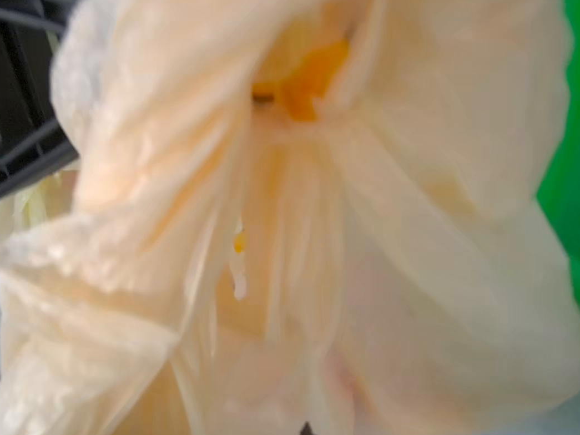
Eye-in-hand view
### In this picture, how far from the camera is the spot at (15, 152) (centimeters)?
9.3 centimeters

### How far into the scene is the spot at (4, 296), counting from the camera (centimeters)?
5.7 centimeters

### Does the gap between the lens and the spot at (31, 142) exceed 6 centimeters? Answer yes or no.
Yes

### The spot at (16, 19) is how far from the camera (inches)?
3.0 inches

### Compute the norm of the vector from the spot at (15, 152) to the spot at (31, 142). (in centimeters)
0.7 centimeters

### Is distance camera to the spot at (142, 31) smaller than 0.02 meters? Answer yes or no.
No

